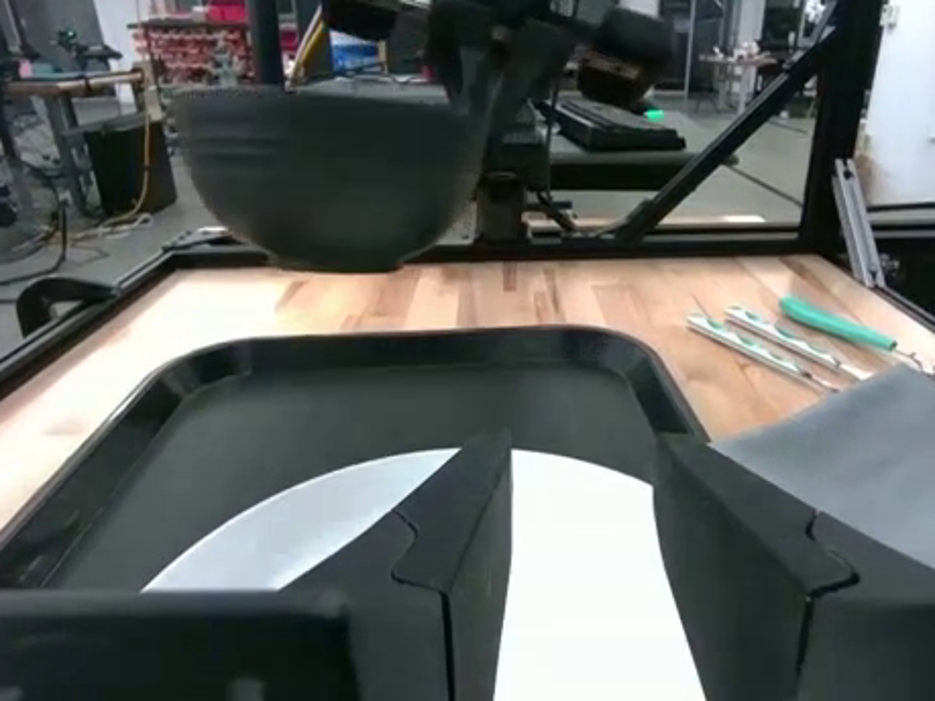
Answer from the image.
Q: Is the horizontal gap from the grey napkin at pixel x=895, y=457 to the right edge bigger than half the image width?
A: No
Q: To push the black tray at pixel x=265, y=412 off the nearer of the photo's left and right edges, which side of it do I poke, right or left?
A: Right
